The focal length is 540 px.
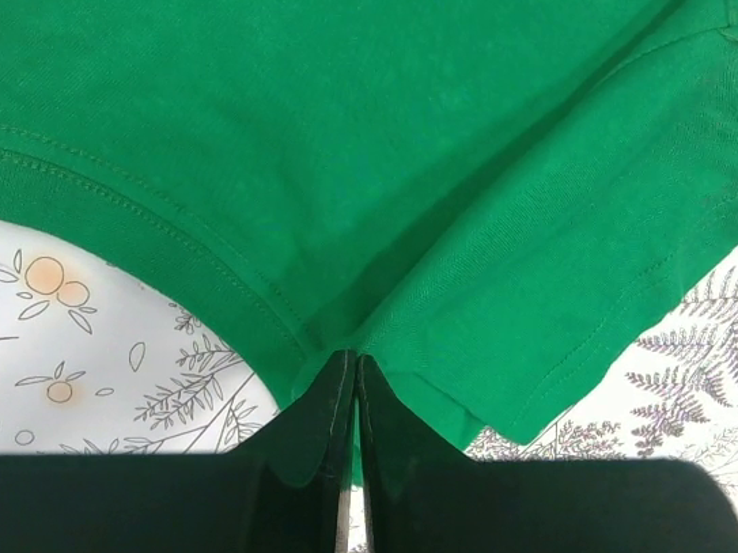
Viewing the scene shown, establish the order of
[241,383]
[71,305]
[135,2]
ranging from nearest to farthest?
[135,2], [71,305], [241,383]

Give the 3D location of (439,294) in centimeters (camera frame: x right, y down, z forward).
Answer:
(2.4, 0.6, 18.3)

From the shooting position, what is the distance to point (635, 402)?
0.241 metres

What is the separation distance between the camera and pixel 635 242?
0.197m

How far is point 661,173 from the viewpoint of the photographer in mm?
191

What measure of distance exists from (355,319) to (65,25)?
12.2 centimetres

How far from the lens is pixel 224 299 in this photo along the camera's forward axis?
0.574ft

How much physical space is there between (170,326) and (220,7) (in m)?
0.101

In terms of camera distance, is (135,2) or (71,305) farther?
(71,305)

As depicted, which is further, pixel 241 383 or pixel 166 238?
pixel 241 383

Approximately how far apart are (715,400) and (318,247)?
207mm

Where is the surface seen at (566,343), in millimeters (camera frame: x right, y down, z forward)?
(77, 26, 207)

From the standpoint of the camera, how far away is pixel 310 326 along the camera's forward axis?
187mm

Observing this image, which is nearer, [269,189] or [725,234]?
[269,189]

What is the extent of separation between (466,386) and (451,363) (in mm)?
12

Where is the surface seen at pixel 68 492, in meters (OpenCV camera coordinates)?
(-0.018, 0.013, 0.031)

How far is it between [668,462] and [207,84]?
0.157 metres

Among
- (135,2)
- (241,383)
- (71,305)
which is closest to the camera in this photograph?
(135,2)

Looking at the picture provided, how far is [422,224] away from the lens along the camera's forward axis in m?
0.185

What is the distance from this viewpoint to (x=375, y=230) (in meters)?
0.182

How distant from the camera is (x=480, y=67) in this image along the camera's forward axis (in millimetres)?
174

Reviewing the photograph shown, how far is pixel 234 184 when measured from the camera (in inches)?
6.67
